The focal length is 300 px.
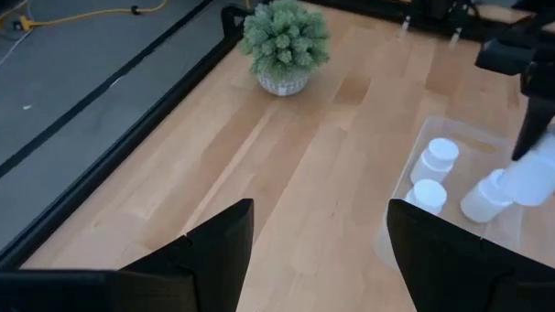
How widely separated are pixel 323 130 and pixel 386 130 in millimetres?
105

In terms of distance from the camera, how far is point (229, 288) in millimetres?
79

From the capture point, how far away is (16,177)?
1559mm

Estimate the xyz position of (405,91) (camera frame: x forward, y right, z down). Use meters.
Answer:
(0.554, 0.242, -0.121)

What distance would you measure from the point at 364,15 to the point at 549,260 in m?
0.62

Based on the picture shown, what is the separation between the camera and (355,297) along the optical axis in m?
0.34

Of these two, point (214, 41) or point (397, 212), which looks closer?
point (397, 212)

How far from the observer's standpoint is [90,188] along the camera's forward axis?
1.397 ft

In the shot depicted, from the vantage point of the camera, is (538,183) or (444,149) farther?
(444,149)

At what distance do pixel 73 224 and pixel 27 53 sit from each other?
102.86 inches

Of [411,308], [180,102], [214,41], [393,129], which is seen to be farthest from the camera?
[214,41]

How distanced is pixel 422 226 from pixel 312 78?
0.53 meters

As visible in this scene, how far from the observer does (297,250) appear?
374 millimetres

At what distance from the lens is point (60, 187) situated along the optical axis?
152.4 centimetres

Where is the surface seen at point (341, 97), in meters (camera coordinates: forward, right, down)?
(0.545, 0.118, -0.108)

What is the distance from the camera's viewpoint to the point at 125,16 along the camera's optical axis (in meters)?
2.63

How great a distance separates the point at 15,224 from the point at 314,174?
1.62 metres

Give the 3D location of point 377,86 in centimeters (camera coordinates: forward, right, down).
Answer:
(56.4, 19.3, -13.4)

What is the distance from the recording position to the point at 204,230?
0.08m

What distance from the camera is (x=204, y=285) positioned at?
6.4 centimetres

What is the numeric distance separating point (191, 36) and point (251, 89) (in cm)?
213.0

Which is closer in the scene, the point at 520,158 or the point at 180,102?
the point at 520,158

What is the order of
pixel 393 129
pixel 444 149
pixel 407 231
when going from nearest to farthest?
1. pixel 407 231
2. pixel 444 149
3. pixel 393 129
